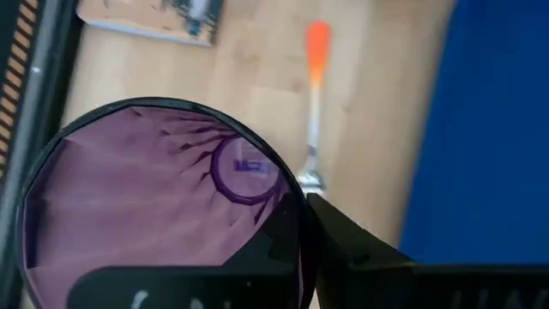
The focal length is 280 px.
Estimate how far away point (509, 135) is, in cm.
24.4
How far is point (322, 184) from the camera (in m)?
0.270
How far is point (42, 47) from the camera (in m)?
0.306
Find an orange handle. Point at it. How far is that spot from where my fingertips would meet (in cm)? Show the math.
Where the fingertips would meet: at (302, 205), depth: about 11.0 cm
Orange handle: at (319, 28), depth: about 27.3 cm
Forward = object depth - fingertip depth = 27.3 - 11.0 = 16.3 cm
Right of the fingertips: about 3.2 cm
Down from the fingertips: about -14.5 cm
Straight-line distance = sqrt(forward^2 + right^2 + down^2) = sqrt(16.3^2 + 3.2^2 + (-14.5)^2) = 22.0 cm
